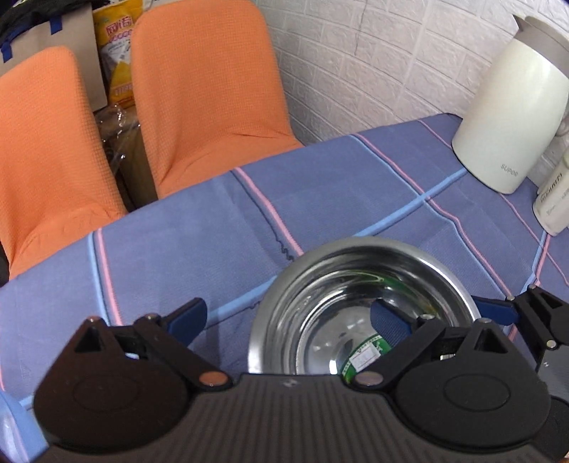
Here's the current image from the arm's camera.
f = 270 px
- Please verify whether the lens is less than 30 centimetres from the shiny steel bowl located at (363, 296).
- Yep.
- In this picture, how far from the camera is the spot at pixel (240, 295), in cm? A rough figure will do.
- 18 centimetres.
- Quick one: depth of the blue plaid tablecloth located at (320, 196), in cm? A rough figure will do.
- 24 centimetres.
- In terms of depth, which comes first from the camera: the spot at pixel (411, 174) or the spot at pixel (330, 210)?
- The spot at pixel (330, 210).
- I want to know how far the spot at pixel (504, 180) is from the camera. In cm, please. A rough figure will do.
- 27 centimetres.
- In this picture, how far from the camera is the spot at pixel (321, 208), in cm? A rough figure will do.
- 23 centimetres.
